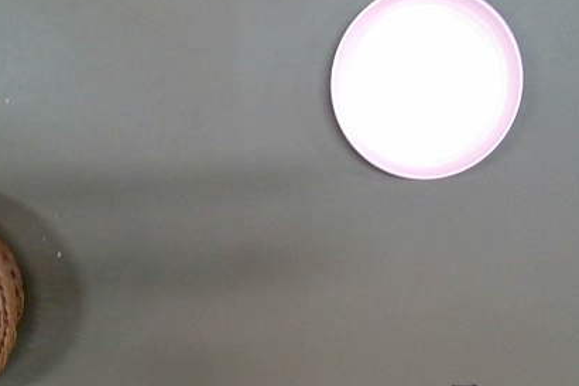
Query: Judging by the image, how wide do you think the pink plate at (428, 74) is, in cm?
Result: roughly 19.8cm
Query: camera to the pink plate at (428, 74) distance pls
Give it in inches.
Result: The depth is 22.6in.
